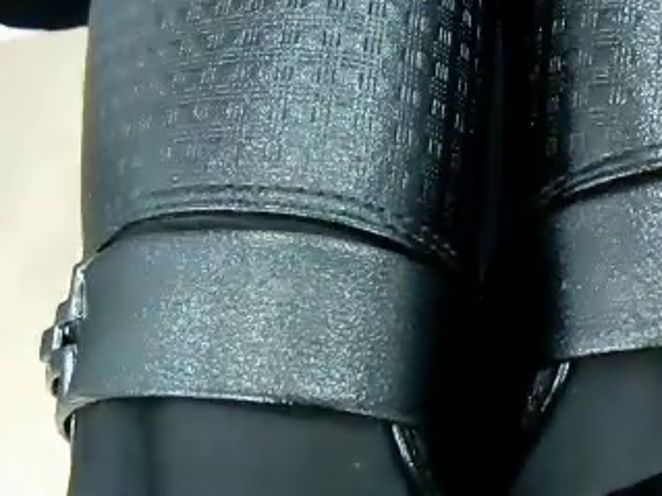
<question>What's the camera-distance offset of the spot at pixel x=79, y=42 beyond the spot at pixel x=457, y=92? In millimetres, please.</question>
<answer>224</answer>
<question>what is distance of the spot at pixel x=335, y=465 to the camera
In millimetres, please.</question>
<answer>93</answer>
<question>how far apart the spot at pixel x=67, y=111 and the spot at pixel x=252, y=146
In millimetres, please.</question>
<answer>258</answer>
